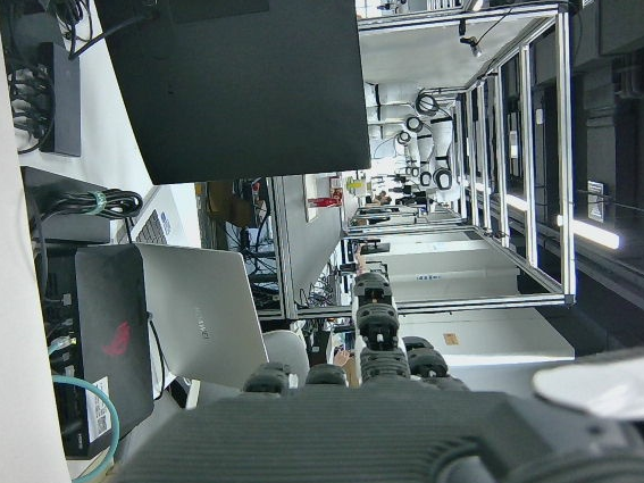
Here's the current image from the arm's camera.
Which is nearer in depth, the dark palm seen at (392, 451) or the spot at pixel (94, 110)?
The dark palm seen at (392, 451) is closer.
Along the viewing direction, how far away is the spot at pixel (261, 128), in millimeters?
About 693mm.
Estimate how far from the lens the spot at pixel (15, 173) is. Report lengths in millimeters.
Approximately 519mm.
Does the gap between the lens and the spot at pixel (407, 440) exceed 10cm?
No.
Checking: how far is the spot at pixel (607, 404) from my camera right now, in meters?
Estimated at 0.08m.
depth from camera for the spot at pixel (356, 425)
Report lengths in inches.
Roughly 3in.
